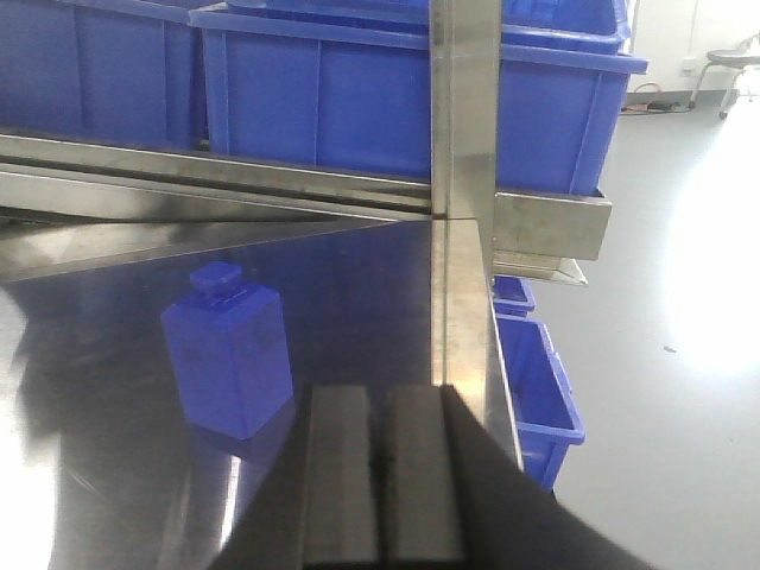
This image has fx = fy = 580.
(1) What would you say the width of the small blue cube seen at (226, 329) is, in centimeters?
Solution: 6.0 cm
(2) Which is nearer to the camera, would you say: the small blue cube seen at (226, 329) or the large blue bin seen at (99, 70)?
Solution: The small blue cube
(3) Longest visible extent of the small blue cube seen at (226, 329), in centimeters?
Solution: 9.4 cm
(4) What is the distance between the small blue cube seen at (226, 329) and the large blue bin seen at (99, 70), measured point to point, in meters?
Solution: 0.528 m
